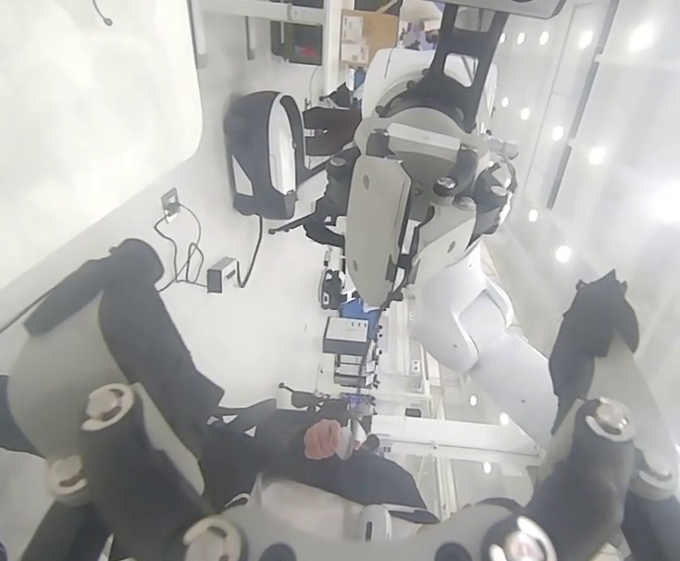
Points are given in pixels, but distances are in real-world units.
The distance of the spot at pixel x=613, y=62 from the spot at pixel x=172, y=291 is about 5.47 m.
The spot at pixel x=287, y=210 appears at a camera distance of 2.48 m.
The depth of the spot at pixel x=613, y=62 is 4.55 m.
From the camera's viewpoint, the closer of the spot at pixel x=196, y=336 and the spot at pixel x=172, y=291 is the spot at pixel x=172, y=291.
